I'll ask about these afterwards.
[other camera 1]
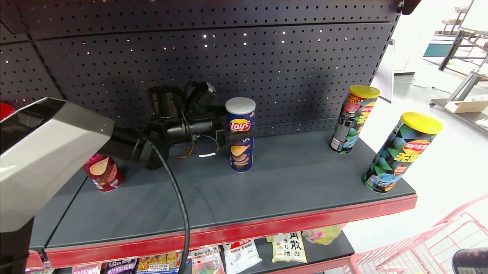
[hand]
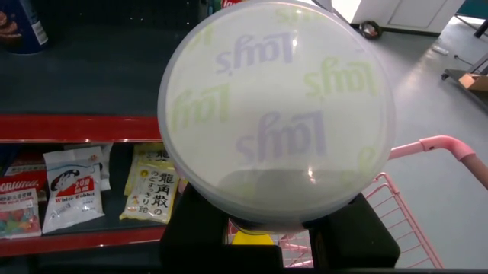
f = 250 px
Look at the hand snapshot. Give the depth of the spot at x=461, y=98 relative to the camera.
Roughly 2.39 m
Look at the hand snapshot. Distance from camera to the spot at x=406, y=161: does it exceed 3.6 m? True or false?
False
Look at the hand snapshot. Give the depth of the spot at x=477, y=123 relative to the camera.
Roughly 2.16 m
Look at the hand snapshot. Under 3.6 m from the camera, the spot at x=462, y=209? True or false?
True
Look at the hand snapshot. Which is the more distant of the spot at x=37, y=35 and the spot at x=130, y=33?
The spot at x=130, y=33
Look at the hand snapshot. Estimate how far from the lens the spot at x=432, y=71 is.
Roughly 2.67 m
